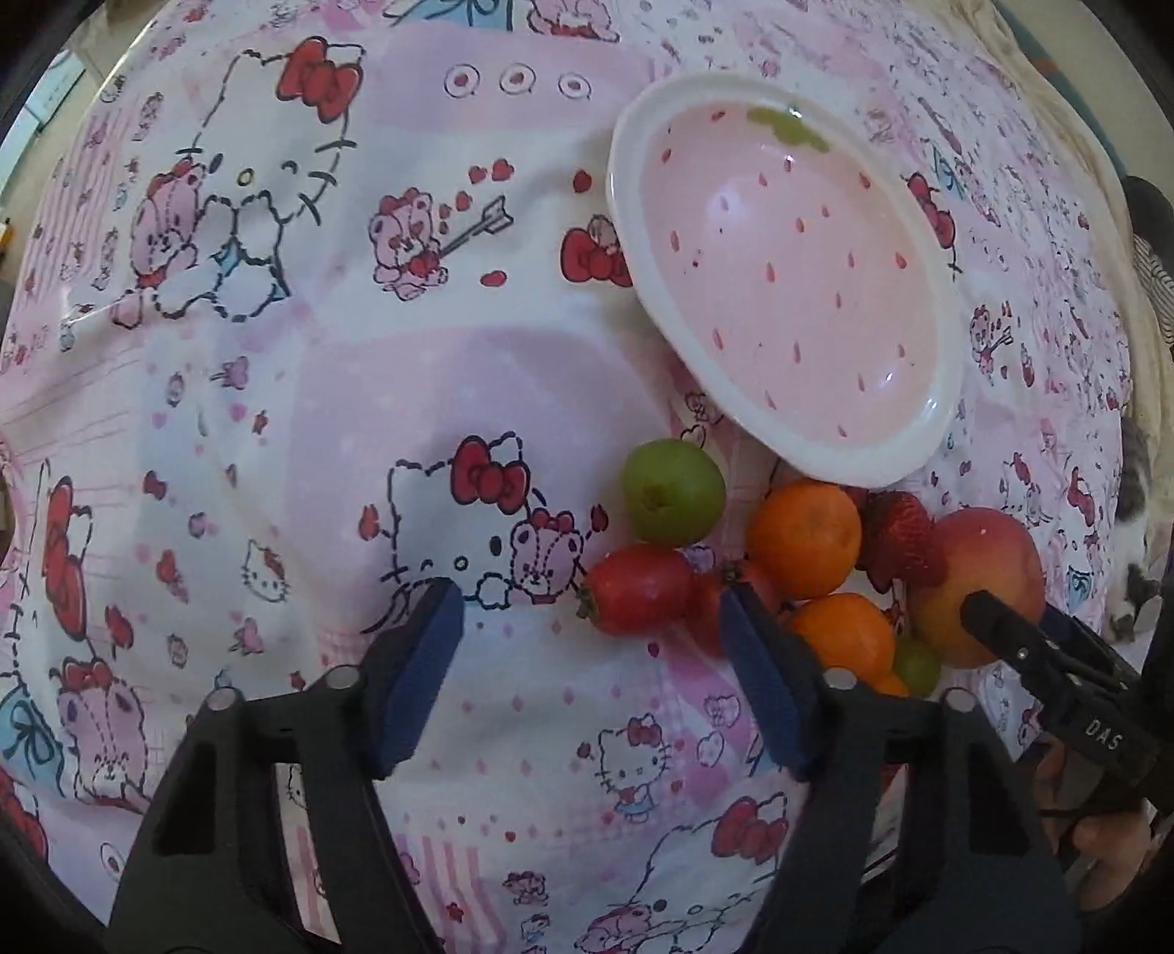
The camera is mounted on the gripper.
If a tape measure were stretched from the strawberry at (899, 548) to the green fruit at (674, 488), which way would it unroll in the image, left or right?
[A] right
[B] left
[B] left
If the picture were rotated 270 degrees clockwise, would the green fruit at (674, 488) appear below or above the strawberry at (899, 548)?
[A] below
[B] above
[A] below
